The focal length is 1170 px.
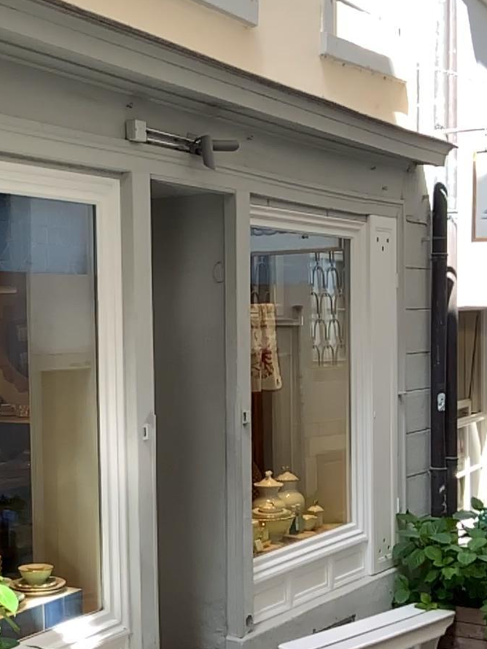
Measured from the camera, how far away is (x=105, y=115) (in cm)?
488

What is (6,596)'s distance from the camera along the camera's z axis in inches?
122

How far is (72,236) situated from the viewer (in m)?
4.87

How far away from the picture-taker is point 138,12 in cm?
492
